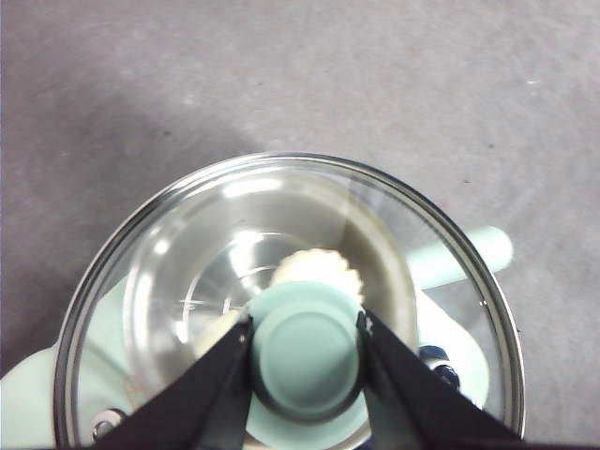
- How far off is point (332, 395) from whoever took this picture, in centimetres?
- 10.2 cm
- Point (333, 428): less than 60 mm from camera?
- nope
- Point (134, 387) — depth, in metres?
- 0.211 m
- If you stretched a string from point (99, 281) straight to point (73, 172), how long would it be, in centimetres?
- 26.1 cm
